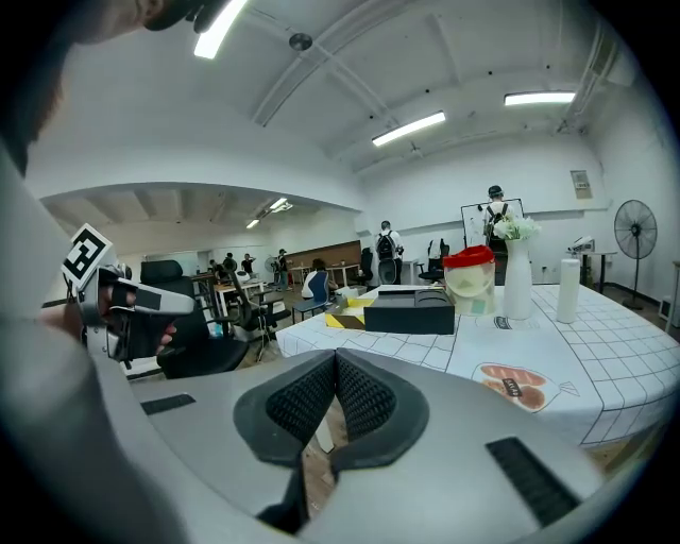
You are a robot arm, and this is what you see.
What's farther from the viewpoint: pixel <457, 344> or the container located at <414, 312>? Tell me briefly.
The container located at <414, 312> is further.
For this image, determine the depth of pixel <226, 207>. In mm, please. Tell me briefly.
Somewhere near 4931 mm.
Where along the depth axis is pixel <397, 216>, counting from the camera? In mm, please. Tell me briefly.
Its depth is about 3615 mm.
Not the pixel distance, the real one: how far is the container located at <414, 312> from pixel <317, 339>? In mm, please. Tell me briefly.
About 291 mm, straight-line.
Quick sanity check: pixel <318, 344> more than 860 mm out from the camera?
No.
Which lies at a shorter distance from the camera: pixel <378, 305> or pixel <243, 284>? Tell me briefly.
Pixel <378, 305>, it seems.
